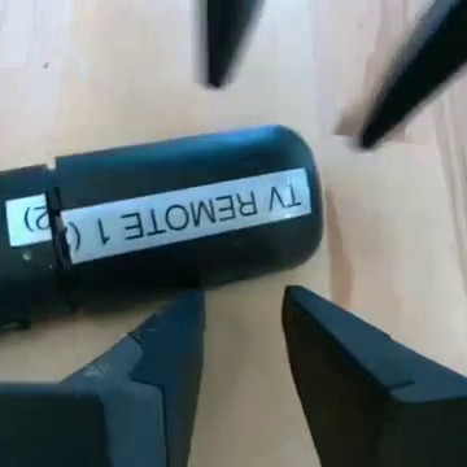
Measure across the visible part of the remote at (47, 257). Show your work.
Real size: about 3.6 cm
Edge pixels: (29, 168), (59, 315)
Size in the image = sqrt((59 - 29)^2 + (315 - 168)^2) = 150 px
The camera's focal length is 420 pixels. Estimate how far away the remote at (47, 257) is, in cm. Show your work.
Depth = focal length * real size / size in the image = 420 * 3.6 / 150 = 10.1 cm
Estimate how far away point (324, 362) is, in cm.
7.6
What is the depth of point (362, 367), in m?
0.065
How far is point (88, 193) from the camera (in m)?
0.098
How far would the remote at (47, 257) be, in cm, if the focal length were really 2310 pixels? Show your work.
Depth = focal length * real size / size in the image = 2310 * 3.6 / 150 = 55.4 cm
